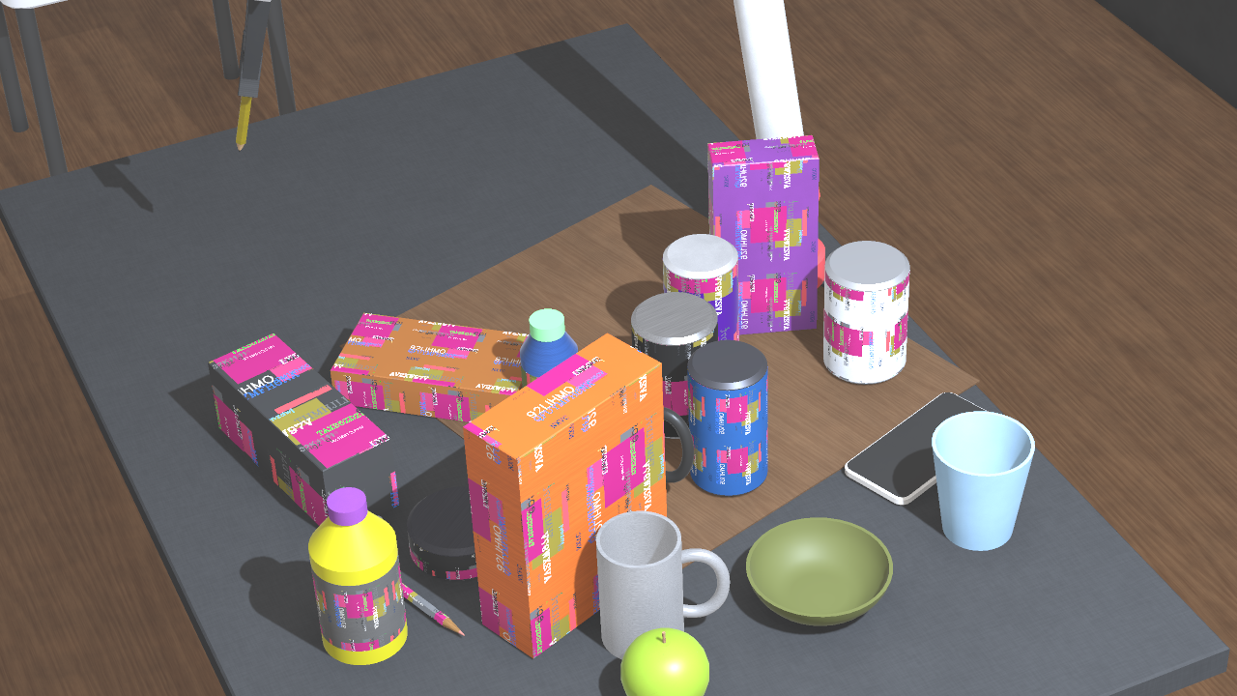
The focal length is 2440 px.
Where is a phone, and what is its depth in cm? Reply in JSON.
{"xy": [906, 452], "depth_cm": 208.5}
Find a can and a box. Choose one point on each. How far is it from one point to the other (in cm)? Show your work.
Can: pixel (866, 312), depth ≈ 212.2 cm
Box: pixel (427, 367), depth ≈ 215.5 cm
Offset across the image ≈ 38.7 cm
Depth offset = 215.5 - 212.2 = 3.3 cm
Straight-line distance = sqrt(offset across the image^2 + depth offset^2) = sqrt(38.7^2 + 3.3^2) = 38.8 cm
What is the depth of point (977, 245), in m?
3.840
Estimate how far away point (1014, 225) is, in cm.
387.8
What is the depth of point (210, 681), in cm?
313.4
